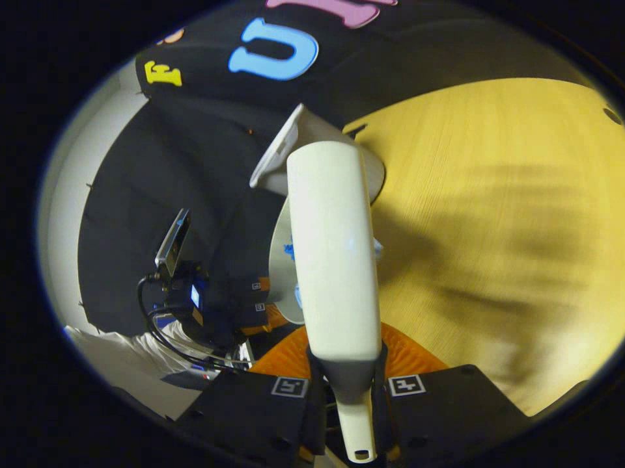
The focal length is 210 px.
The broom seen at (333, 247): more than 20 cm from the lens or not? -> no
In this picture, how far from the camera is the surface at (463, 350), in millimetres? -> about 173 mm
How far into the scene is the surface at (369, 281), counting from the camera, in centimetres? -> about 8.8 cm
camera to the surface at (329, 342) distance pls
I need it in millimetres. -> about 88 mm
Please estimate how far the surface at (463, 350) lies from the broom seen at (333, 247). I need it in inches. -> about 10.0 in
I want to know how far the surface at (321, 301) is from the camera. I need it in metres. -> about 0.089 m
